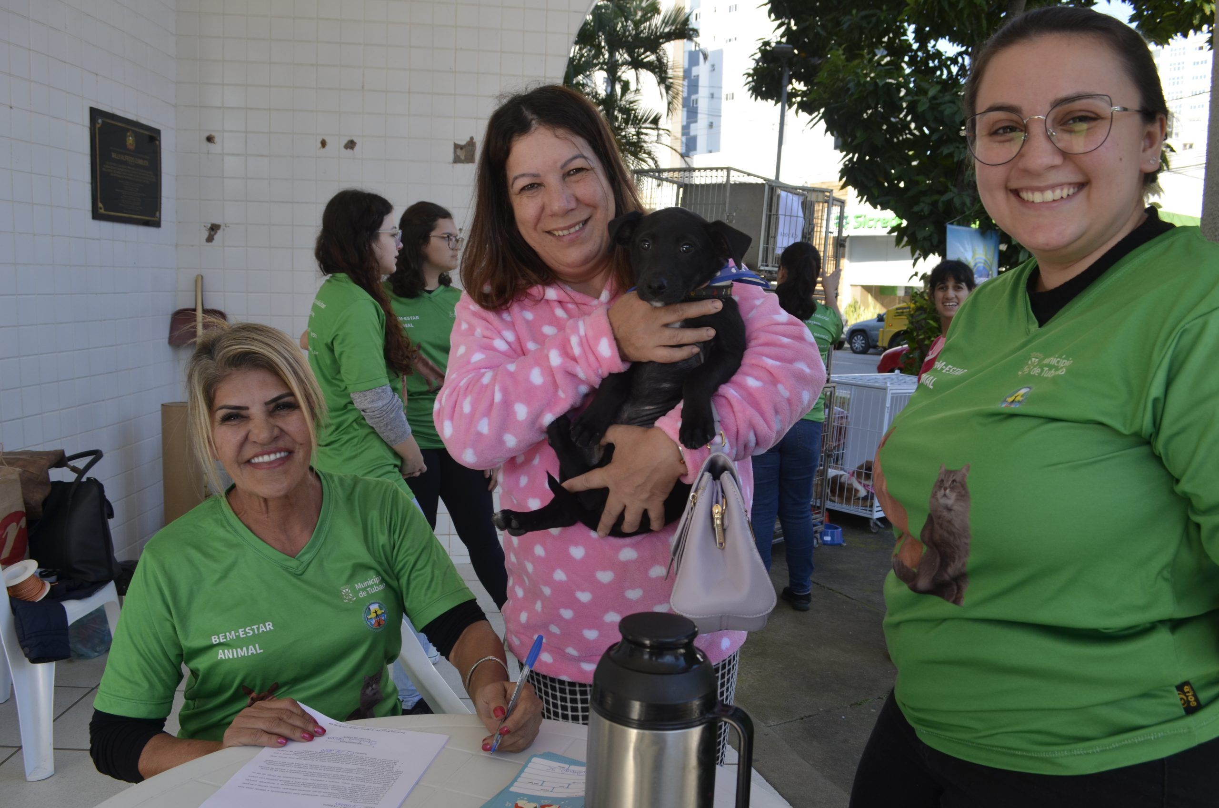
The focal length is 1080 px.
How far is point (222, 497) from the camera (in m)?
1.696
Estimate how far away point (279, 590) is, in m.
1.631
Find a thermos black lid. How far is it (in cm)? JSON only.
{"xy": [655, 675], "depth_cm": 104.8}
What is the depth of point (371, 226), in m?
2.924
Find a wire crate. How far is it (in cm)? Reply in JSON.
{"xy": [752, 211], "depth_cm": 476.5}
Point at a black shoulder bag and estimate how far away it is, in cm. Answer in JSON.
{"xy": [77, 529], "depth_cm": 286.9}
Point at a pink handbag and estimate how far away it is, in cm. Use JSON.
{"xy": [718, 554], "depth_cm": 131.9}
